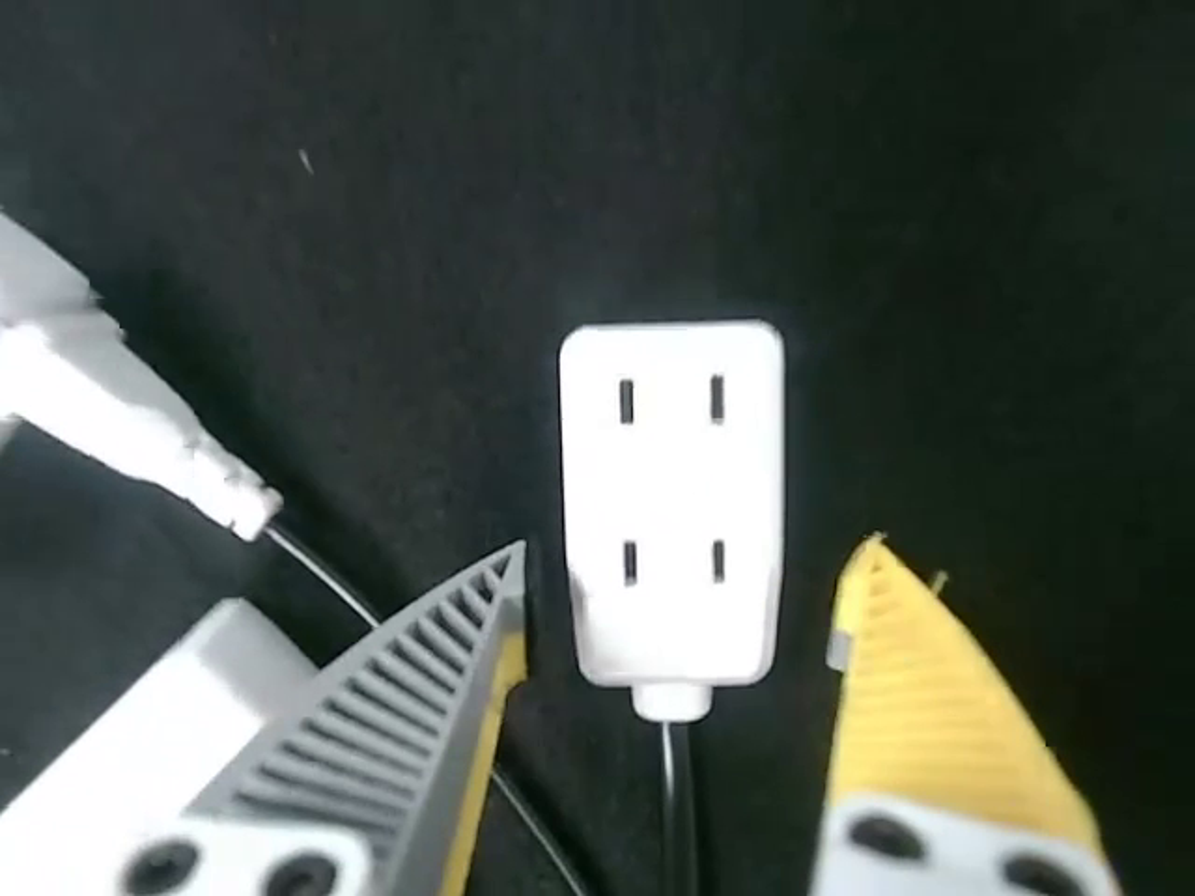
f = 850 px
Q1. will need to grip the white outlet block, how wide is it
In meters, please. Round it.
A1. The width of the white outlet block is 0.03m.

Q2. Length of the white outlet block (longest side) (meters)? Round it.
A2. Measured along its longest side, the white outlet block is about 0.06m.

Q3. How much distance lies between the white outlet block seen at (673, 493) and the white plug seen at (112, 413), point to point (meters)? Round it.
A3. The Euclidean distance from the white outlet block to the white plug measures 0.08m.

